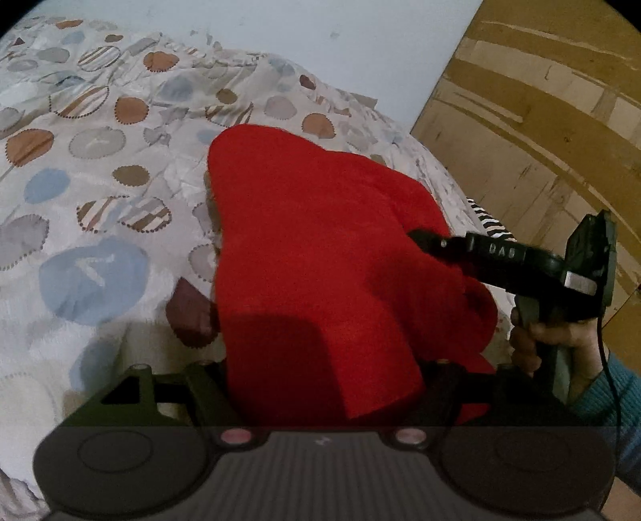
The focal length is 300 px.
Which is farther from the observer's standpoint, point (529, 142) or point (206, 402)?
point (529, 142)

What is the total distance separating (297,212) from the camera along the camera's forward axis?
16.8 cm

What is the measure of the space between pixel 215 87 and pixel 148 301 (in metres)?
0.406

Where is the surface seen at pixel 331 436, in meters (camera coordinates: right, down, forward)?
(0.002, 0.035, 0.060)

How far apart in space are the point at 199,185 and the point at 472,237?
0.254 metres

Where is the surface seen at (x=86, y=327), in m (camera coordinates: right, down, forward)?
(-0.134, 0.028, 0.125)

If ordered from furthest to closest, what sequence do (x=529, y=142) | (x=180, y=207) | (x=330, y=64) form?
1. (x=330, y=64)
2. (x=529, y=142)
3. (x=180, y=207)

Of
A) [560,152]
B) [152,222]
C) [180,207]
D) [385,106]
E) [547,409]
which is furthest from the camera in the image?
[385,106]

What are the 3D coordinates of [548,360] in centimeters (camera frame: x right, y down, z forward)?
(19.8, 7.3, 20.0)

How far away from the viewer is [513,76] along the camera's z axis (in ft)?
2.784

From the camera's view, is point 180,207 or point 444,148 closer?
point 180,207

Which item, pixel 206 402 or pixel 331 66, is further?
pixel 331 66

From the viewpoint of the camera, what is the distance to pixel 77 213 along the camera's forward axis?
0.550ft

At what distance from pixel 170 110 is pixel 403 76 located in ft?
4.448

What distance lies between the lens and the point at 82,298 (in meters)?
0.134

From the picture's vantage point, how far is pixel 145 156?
253 millimetres

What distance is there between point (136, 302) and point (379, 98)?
1.530 meters

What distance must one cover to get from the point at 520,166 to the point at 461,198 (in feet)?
1.661

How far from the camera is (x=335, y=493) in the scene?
42mm

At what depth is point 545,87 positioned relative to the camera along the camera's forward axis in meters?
0.720

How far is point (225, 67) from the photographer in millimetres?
386

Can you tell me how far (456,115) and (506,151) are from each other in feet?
1.226

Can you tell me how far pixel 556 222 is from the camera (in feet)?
2.458
